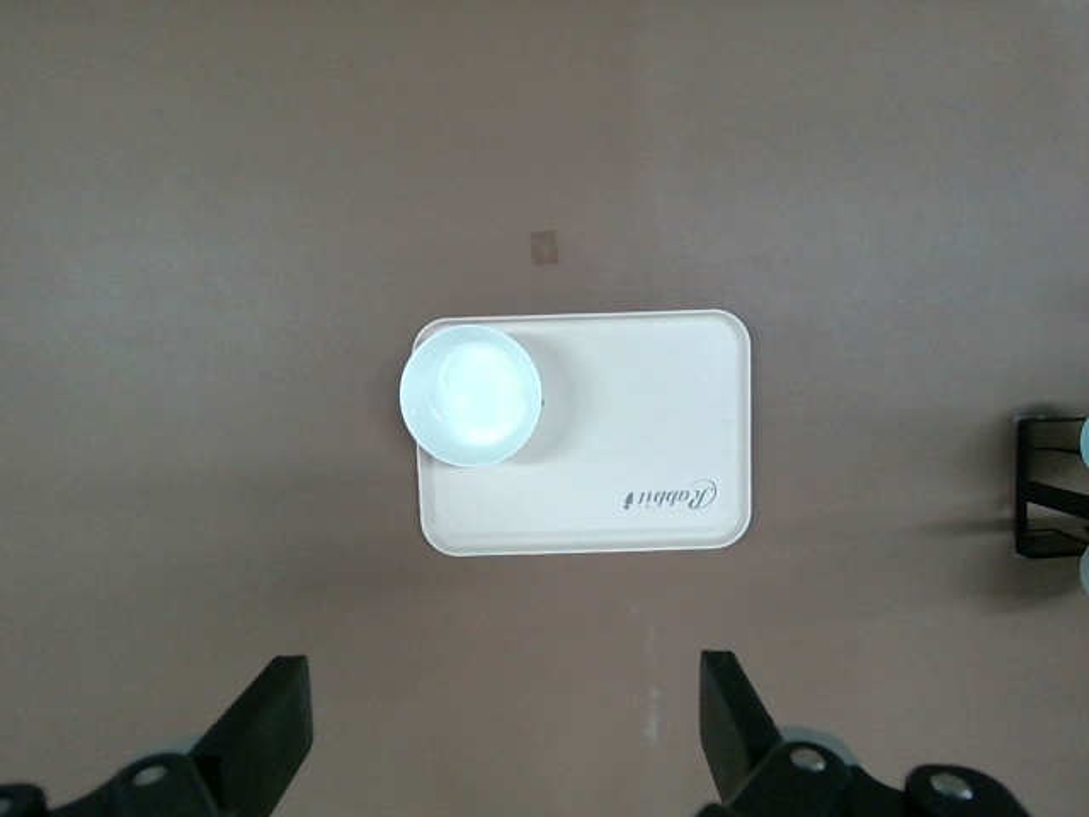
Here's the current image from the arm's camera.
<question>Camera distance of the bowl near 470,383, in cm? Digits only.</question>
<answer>58.9</answer>
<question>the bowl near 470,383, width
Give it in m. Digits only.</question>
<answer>0.119</answer>
